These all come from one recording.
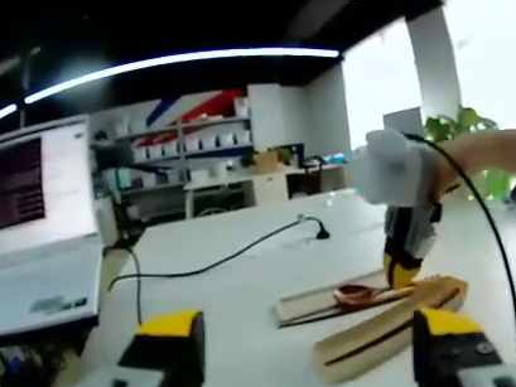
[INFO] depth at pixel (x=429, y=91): 7.7 ft
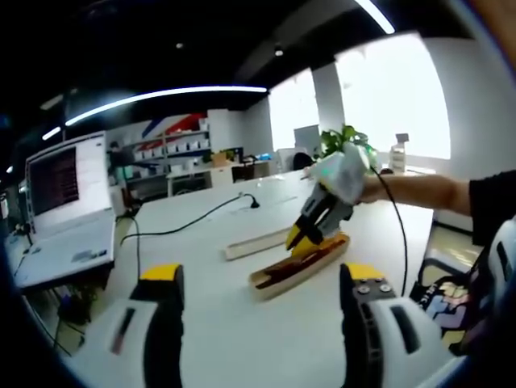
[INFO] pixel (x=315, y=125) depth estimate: 8.5 ft
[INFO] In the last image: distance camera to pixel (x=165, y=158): 13.6 ft
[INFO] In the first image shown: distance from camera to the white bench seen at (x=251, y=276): 1.6 ft
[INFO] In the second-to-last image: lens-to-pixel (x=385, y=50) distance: 9.7 ft
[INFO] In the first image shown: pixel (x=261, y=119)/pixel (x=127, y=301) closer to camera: pixel (x=127, y=301)
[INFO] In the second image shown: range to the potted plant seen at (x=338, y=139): 3.1 ft
